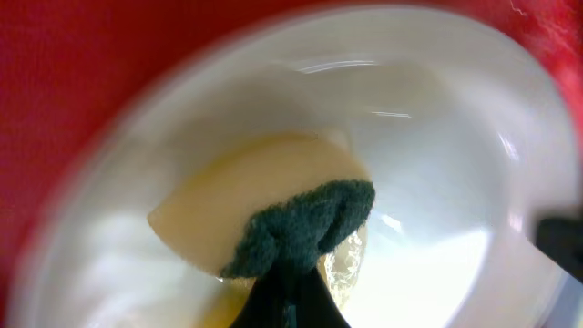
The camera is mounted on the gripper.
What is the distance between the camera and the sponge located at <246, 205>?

The camera is 9.0 cm from the sponge located at <246, 205>.

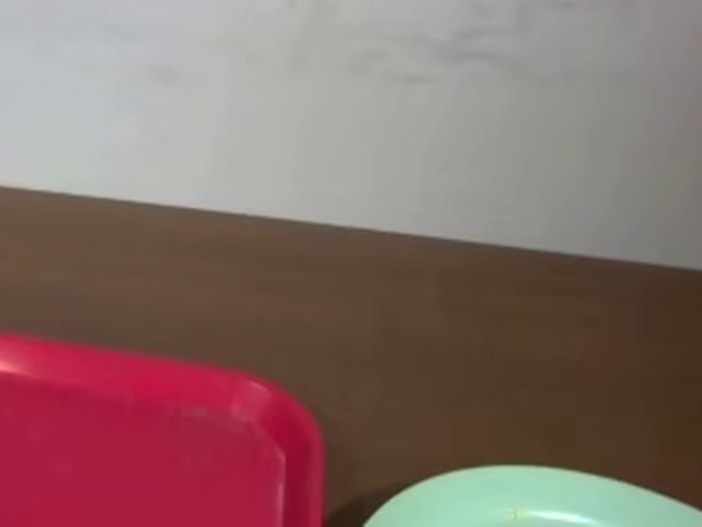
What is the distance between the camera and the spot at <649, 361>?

The camera is 53.7 cm from the spot at <649, 361>.

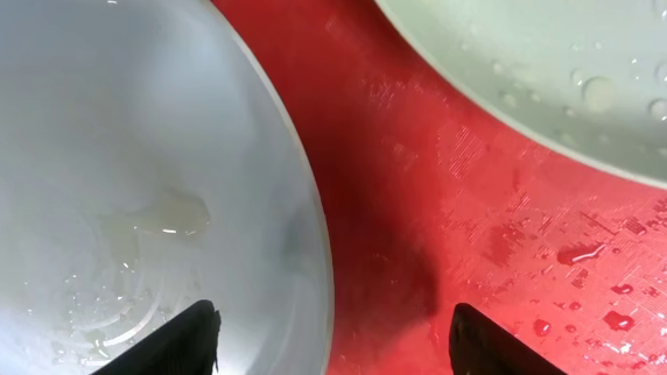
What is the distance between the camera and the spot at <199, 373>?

The camera is 8.5 cm from the spot at <199, 373>.

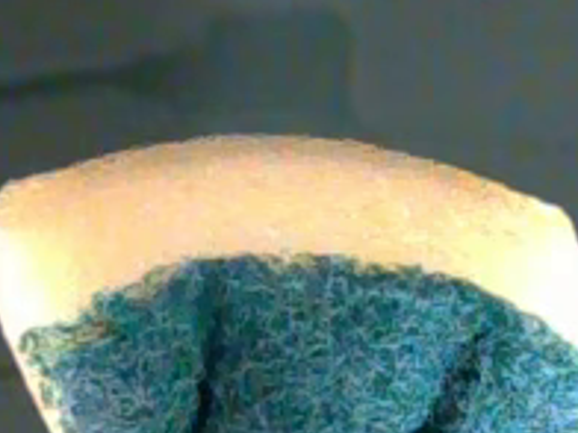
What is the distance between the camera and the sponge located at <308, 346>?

The camera is 7.6 cm from the sponge located at <308, 346>.

